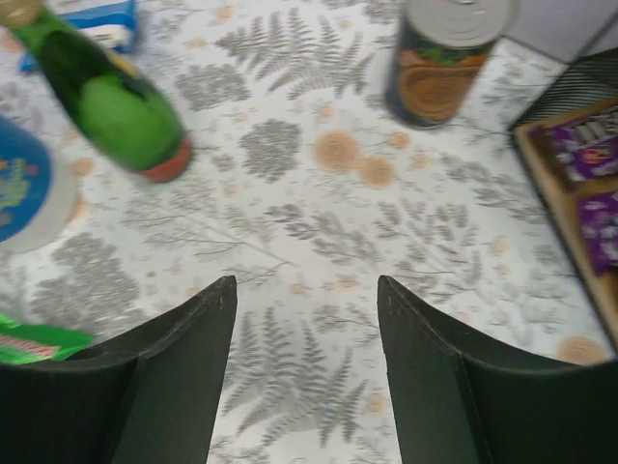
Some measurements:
the spot at (96, 63) vs the spot at (219, 155) farther	The spot at (219, 155).
the spot at (599, 379) depth	0.039 m.
range the spot at (96, 63) to the spot at (416, 323)	0.239 m.
